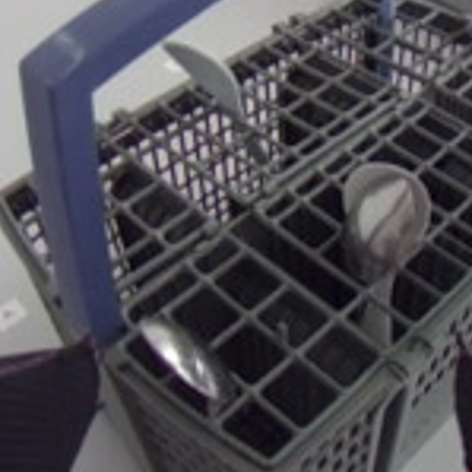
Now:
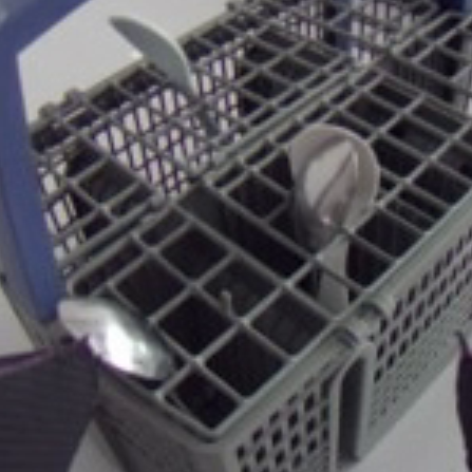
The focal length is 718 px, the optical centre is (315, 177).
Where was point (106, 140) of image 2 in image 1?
[151, 160]
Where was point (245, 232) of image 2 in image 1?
[296, 262]
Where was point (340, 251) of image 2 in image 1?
[387, 282]
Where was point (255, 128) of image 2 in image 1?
[304, 157]
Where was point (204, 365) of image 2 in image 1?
[260, 395]
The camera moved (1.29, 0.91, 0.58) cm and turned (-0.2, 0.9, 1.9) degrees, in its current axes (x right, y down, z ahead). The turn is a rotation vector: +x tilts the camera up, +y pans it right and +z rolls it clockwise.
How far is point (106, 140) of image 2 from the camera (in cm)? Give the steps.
In image 1: (151, 160)
Lens distortion: too large to triangulate
Depth ~ 26.0 cm
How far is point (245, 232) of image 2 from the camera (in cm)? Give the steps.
In image 1: (296, 262)
Lens distortion: small
With the camera's turn undone = (296, 262) rotated by (0.2, -0.9, -1.9) degrees = (288, 260)
Parallax in x = 288 - 245 = 43 px
Pixels from centre = 288 - 315 = -27 px
Depth = (focal length * move right - pixels from centre * move ahead) / parallax = (718 * 1.29 - (-27) * 0.58) / 43 = (926.22 - (-15.66)) / 43 = 941.88 / 43 = 21.9 cm
